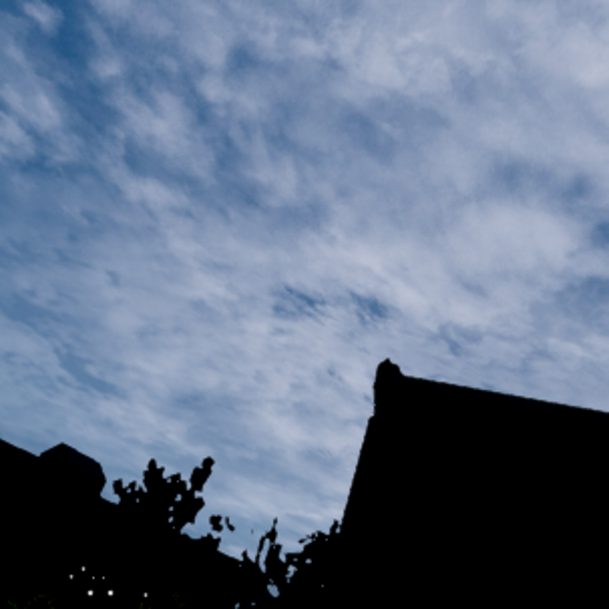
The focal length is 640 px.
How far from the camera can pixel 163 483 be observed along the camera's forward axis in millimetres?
7877

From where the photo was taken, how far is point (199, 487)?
25.3ft

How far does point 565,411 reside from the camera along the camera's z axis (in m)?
11.1

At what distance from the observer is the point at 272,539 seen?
34.8ft
